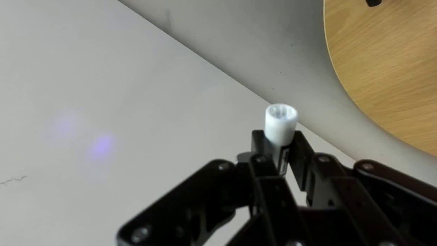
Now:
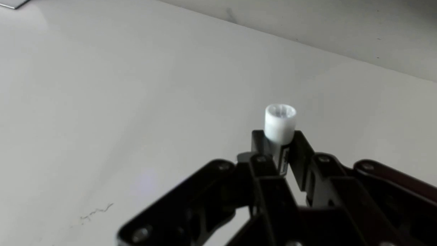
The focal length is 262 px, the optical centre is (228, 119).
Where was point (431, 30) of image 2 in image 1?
[320, 74]
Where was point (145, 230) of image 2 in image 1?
on the gripper
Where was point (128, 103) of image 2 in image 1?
[52, 91]
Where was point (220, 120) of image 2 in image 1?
[128, 121]
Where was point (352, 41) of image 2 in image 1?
[259, 68]
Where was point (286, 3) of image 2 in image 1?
[220, 19]
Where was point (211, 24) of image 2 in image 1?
[145, 28]
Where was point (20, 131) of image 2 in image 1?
out of view
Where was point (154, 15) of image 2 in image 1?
[94, 5]
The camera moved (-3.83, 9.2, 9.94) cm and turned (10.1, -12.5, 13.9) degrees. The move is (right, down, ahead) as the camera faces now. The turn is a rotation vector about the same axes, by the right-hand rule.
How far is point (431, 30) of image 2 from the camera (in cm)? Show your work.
In image 1: (320, 74)
Lens distortion: small
Without the rotation = (320, 74) rotated by (-10.1, 12.5, -13.9) degrees = (378, 89)
Parallax in y = 89 - 30 = 59 px
Pixels from centre = 89 - 119 = -30 px
Depth = (focal length · move down - pixels from centre · move ahead) / parallax = (262 · 9.2 - (-30) · 9.94) / 59 = (2410.4 - (-298.2)) / 59 = 2708.6 / 59 = 45.9 cm
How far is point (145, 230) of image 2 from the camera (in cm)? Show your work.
In image 1: it moves with the camera, so can't triangulate
Estimated depth ≈ 8.3 cm
